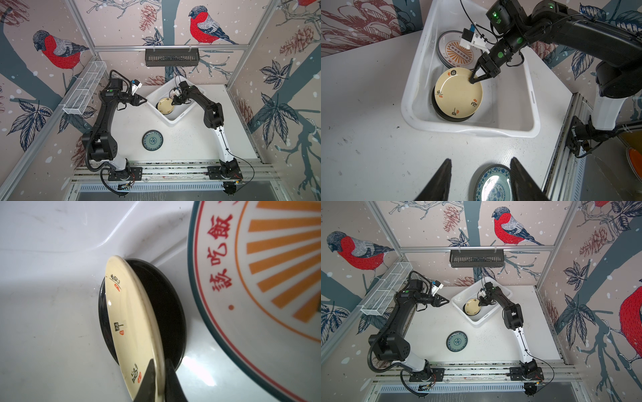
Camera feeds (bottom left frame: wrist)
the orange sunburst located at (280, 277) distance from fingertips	9.9 centimetres
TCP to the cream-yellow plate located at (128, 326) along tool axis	6.3 centimetres
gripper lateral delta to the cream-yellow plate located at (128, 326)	left: 4.2 centimetres
